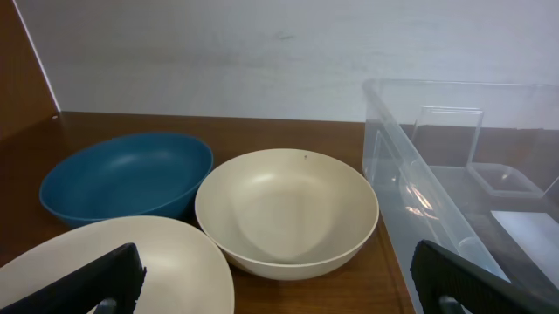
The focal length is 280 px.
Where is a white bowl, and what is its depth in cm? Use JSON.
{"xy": [286, 204], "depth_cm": 37.2}
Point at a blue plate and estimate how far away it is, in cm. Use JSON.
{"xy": [134, 175], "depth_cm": 42.6}
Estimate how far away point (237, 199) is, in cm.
36.5
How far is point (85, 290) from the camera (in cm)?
6.8
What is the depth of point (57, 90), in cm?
63.0
